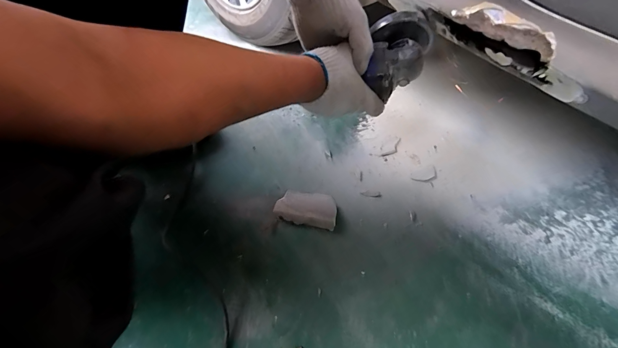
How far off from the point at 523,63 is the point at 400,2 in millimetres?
188

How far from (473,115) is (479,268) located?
0.394 m

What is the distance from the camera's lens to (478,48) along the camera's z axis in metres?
0.430

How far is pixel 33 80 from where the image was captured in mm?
165

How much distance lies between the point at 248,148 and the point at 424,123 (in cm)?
38.2

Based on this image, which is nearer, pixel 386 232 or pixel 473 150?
pixel 386 232

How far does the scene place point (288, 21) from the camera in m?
0.671

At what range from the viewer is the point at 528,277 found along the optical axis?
1.576 ft

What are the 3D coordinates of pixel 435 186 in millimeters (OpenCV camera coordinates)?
(232, 23, 588)

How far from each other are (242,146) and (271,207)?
15.6cm

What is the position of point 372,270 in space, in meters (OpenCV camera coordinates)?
(0.094, 0.144, 0.479)

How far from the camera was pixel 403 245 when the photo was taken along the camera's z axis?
19.97 inches

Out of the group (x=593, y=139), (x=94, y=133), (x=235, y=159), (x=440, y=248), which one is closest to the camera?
(x=94, y=133)

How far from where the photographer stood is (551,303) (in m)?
0.457

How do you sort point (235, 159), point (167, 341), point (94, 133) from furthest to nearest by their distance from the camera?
point (235, 159) > point (167, 341) > point (94, 133)

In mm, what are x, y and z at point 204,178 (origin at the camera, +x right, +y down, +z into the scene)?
(-188, 9, 577)

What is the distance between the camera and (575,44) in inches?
12.90

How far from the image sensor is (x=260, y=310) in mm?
434

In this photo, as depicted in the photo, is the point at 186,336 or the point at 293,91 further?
the point at 186,336

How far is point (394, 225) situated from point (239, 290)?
0.263 meters

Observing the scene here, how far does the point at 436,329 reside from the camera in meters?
0.429

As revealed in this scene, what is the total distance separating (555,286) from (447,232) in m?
0.162

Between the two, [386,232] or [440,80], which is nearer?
[386,232]
